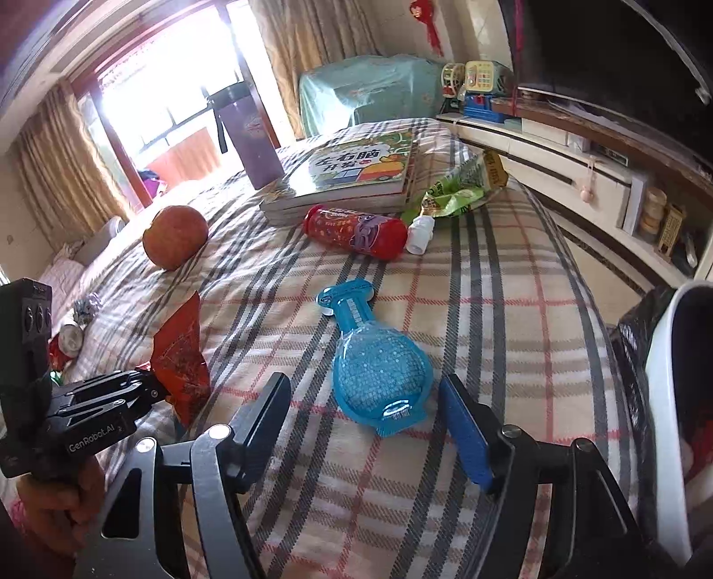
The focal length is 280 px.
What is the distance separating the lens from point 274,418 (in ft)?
0.31

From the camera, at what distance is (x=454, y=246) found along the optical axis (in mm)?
184

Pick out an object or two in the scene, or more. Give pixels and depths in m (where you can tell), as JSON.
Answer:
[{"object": "red candy tube", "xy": [357, 232], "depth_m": 0.191}, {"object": "green snack wrapper", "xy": [454, 196], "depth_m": 0.183}, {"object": "blue plastic jelly-pouch wrapper", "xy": [378, 370], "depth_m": 0.113}, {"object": "black liner", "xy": [637, 349]}]

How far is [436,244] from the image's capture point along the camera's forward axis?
0.629ft

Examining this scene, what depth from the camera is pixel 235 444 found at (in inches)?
2.74

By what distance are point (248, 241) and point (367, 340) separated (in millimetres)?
224

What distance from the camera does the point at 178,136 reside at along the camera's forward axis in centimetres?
249.2

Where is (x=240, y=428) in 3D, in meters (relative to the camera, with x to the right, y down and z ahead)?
(-0.040, 0.040, 0.077)

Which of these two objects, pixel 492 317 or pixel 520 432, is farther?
pixel 492 317

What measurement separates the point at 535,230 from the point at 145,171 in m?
3.67

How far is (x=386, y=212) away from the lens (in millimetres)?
239

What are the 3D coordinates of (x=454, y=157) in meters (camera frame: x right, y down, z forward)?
(0.117, -0.188, 0.297)

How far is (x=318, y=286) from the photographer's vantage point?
0.640ft

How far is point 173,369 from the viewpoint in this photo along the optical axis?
13.0 centimetres

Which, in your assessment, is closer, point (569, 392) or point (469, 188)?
point (569, 392)

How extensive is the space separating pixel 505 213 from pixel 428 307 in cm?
11.9

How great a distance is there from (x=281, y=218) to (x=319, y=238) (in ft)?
0.28

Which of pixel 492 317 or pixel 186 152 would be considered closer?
pixel 492 317
